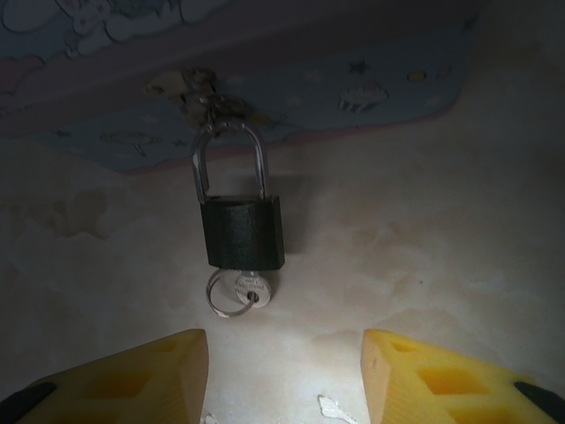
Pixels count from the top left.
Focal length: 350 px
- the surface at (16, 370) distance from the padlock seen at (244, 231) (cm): 17
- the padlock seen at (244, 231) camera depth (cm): 12
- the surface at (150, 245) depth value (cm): 17
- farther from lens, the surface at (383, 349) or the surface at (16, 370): surface at (16, 370)
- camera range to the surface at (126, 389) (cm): 7
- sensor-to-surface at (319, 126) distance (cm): 14
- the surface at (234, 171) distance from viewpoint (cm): 16
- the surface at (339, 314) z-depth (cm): 14
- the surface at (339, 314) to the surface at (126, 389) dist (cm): 8
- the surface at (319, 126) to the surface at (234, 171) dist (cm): 5
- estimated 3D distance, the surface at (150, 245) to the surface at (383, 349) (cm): 13
